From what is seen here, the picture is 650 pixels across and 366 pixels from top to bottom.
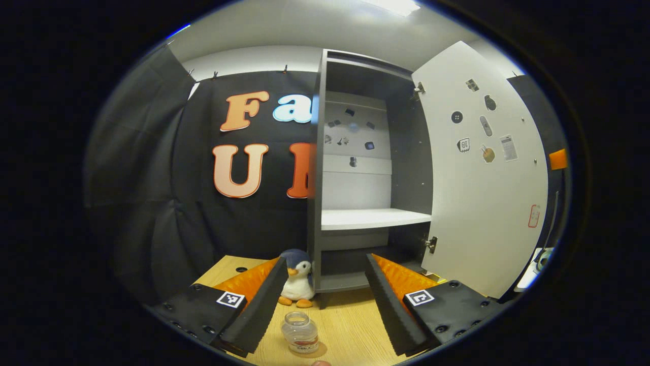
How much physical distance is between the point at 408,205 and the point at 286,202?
527mm

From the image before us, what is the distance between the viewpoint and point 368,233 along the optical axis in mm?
625

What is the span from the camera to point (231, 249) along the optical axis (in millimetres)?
725

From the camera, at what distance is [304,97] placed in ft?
2.660

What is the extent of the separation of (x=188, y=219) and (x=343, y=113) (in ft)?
3.350

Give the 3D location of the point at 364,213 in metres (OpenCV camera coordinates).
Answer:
(0.135, 0.103, 0.510)

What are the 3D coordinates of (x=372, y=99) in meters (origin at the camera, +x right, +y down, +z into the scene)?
(0.247, -0.489, 0.678)

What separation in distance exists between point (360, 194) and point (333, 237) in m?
0.222

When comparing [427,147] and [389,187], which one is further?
[389,187]

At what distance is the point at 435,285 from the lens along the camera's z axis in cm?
6.6

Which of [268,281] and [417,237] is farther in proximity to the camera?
[417,237]

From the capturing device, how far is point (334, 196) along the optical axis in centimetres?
63.4

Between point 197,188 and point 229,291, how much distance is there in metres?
0.907

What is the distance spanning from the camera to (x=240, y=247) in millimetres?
728

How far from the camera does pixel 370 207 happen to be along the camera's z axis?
650 millimetres

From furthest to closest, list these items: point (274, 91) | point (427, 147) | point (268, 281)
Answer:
point (274, 91) > point (427, 147) > point (268, 281)

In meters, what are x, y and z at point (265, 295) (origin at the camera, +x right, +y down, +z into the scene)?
(-0.038, 0.082, 0.079)

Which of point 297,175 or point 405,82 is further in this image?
point 297,175

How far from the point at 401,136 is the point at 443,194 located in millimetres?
335

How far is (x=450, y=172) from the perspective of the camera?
0.332 m

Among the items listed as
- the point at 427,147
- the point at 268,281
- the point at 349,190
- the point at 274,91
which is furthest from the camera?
the point at 274,91

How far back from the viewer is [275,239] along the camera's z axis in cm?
73.9

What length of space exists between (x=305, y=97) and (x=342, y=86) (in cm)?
29.8
